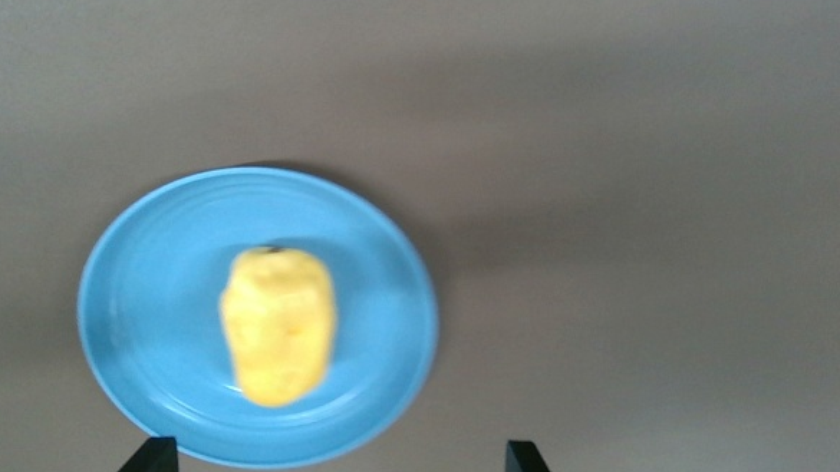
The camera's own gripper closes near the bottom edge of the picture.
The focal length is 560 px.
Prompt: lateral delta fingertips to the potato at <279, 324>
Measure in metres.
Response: Probably 0.041 metres left.

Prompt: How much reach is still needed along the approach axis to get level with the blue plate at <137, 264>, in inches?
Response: 6.0 inches along the approach axis.

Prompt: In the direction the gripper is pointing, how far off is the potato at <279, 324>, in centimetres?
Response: Roughly 12.1 centimetres ahead of the tips.

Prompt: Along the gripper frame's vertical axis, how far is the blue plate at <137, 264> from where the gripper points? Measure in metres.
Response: It's 0.034 metres up.

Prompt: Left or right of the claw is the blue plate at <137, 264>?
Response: Easy: left.

